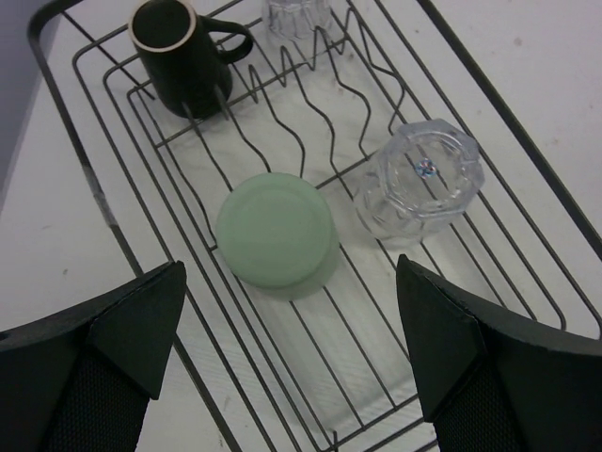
Q1. Measure the gap from the fingertips to the pale green cup.
A1. About 1.5 inches.

